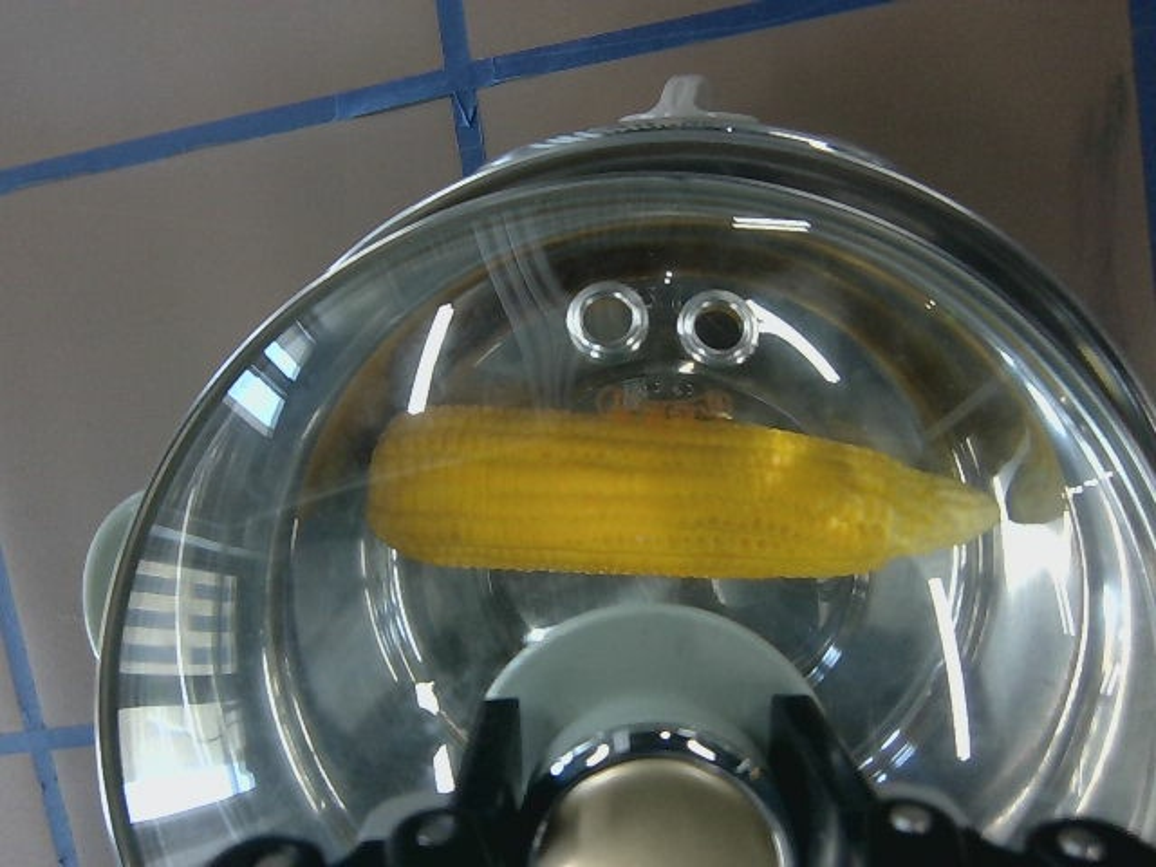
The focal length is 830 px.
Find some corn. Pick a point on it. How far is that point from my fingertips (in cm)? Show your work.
Where the fingertips would meet: at (645, 742), depth ≈ 16.0 cm
Corn: at (475, 486), depth ≈ 23.1 cm
Forward = object depth − fingertip depth = 23.1 − 16.0 = 7.1 cm
Right of the fingertips ≈ -4.2 cm
Down from the fingertips ≈ -4.4 cm
Total distance = √(forward² + right² + down²) = √(7.1² + (-4.2)² + (-4.4)²) = 9.3 cm
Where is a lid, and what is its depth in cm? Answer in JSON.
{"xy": [584, 342], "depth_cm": 23.6}
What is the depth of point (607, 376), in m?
0.24
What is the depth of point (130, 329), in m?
0.34
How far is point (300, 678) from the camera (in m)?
0.22
